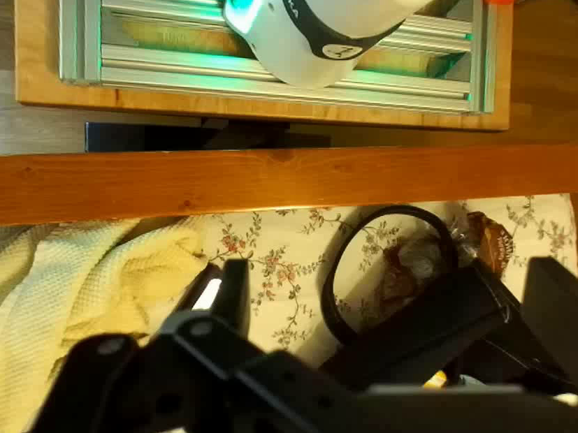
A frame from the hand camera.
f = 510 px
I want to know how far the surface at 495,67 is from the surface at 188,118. 40.1 cm.
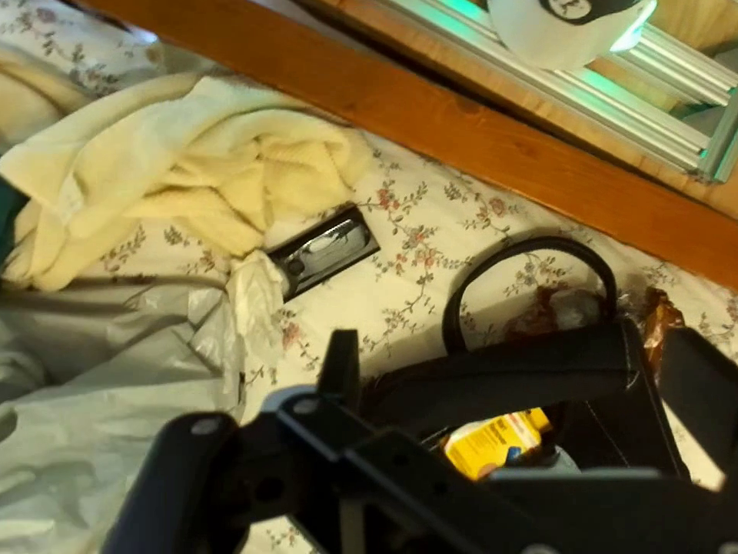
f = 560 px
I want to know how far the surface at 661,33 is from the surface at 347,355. 63.0 cm.
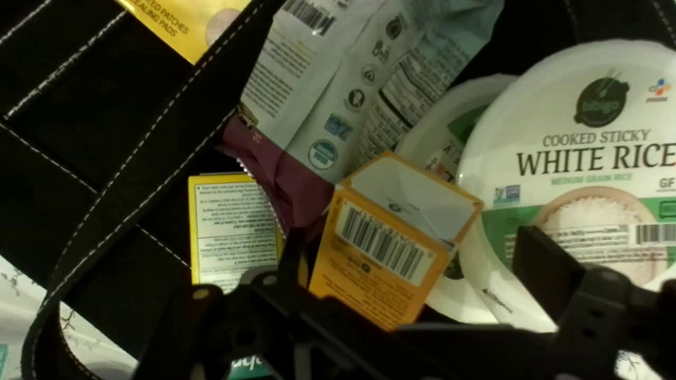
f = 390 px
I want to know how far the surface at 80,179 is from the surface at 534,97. 23.9 cm.
